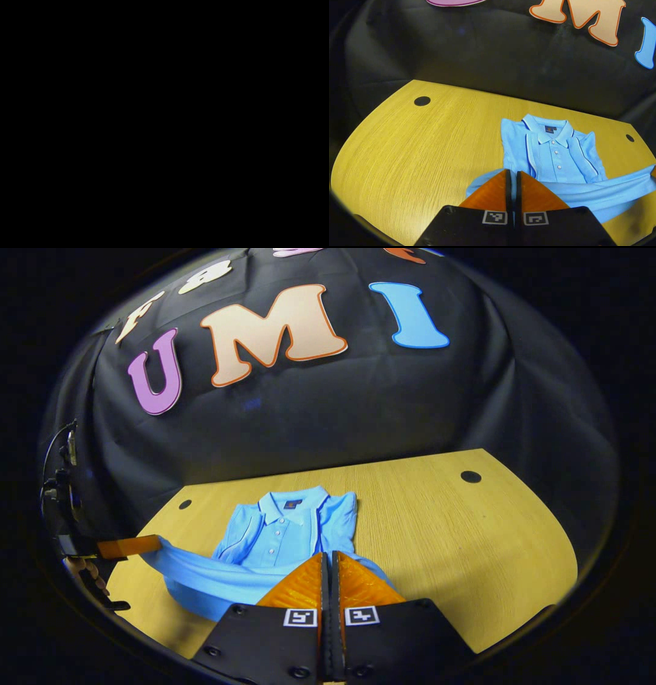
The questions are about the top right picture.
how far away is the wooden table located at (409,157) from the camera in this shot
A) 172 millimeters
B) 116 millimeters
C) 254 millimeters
C)
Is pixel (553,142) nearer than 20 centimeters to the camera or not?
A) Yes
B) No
B)
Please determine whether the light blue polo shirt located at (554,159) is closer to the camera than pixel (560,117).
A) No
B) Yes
B)
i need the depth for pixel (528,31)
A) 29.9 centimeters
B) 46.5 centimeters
A)
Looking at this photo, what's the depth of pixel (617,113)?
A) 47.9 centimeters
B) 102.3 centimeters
A)
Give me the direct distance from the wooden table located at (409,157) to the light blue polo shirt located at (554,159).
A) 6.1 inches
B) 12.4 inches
B)
